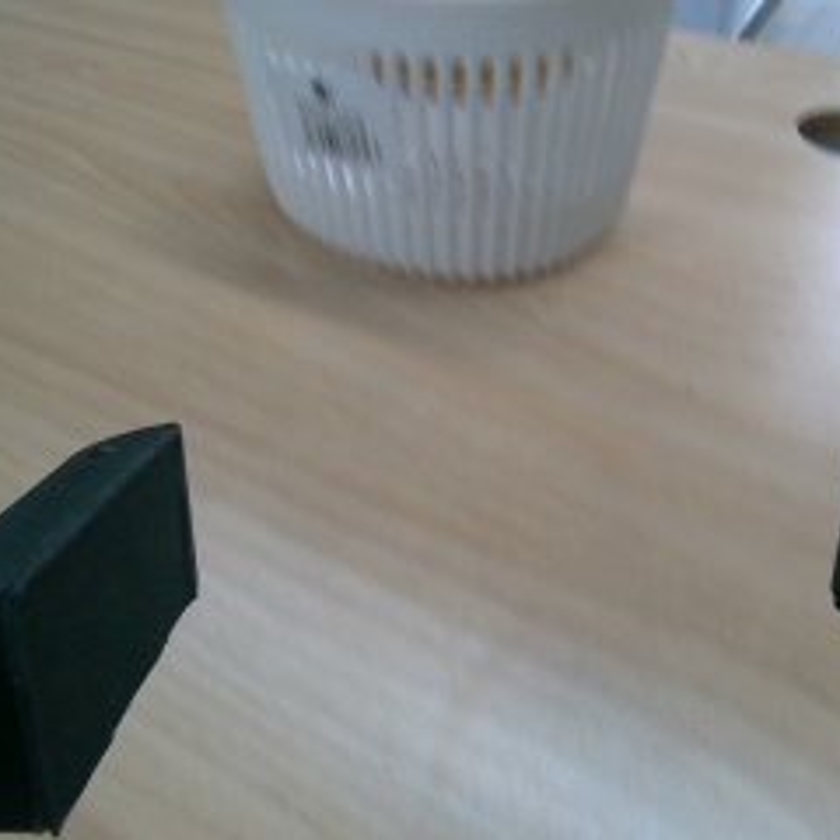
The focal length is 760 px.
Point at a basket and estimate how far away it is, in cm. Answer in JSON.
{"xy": [449, 134], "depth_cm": 23.5}
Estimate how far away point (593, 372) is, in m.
0.246
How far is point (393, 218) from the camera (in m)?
0.260
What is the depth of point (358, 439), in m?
0.228
